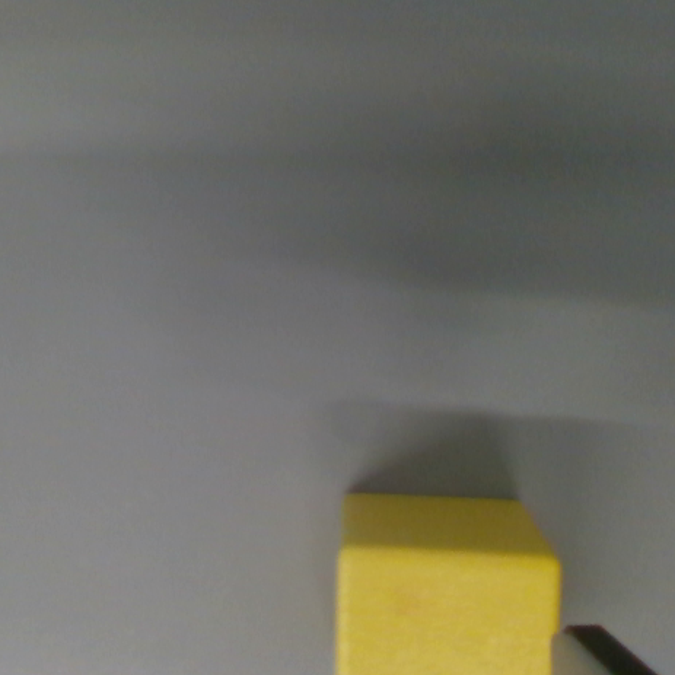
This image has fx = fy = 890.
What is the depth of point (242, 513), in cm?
22.8
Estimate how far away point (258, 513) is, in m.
0.228
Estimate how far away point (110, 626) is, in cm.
23.2
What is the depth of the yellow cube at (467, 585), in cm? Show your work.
Actual size: about 4.3 cm
Opposite edges: (338, 585), (559, 585)
Apparent size = 559 - 338 = 221 px
Distance = focal length * actual size / apparent size = 890 * 4.3 / 221 = 17.3 cm
